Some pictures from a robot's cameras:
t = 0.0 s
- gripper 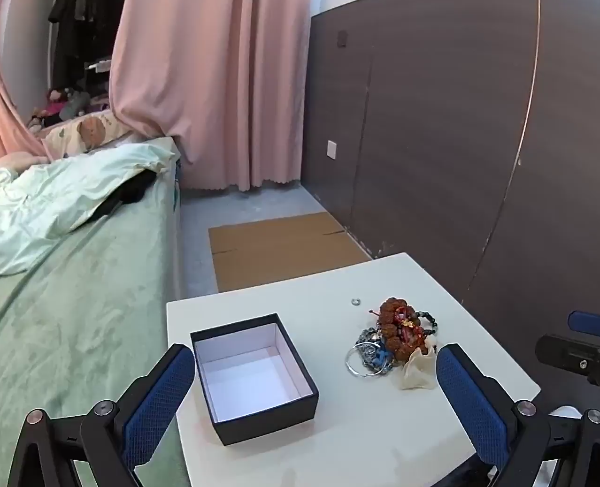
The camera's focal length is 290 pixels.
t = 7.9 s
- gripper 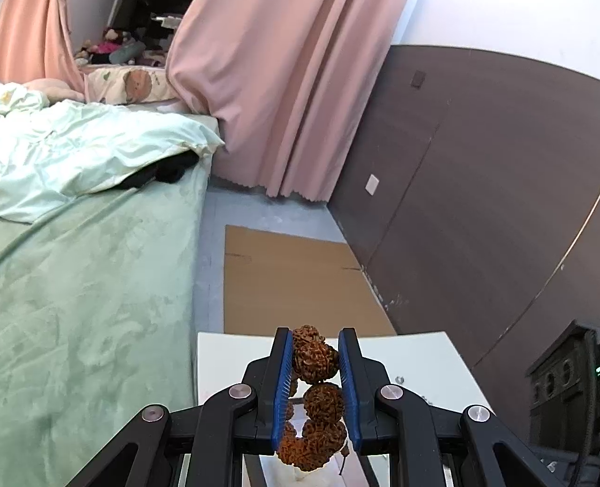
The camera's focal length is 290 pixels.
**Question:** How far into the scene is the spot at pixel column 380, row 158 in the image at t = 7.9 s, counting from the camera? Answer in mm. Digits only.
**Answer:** 1411

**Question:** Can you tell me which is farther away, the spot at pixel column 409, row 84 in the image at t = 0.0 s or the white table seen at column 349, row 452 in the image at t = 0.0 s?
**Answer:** spot at pixel column 409, row 84 in the image at t = 0.0 s

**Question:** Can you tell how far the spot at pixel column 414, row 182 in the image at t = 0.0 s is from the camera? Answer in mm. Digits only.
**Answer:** 952

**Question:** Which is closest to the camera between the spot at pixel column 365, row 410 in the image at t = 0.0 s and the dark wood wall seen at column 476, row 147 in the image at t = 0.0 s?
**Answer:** spot at pixel column 365, row 410 in the image at t = 0.0 s

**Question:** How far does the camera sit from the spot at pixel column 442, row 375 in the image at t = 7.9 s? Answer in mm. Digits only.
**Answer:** 396

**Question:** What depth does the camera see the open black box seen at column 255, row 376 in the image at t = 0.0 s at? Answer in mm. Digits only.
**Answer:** 309

